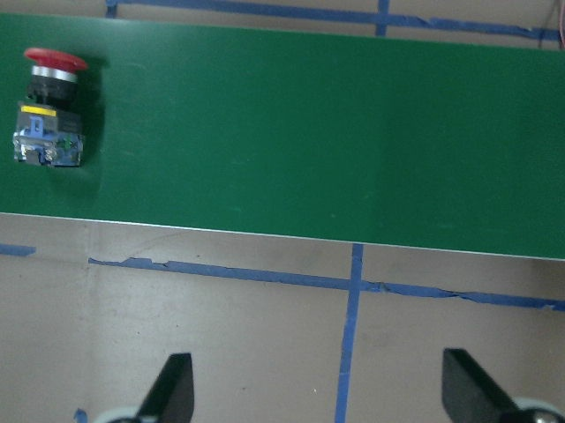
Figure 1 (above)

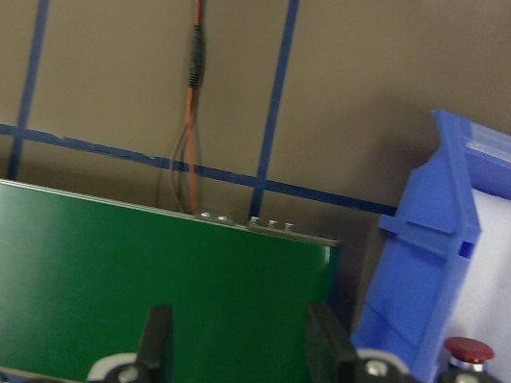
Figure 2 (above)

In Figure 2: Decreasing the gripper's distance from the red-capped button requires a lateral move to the right.
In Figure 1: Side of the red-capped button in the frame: left.
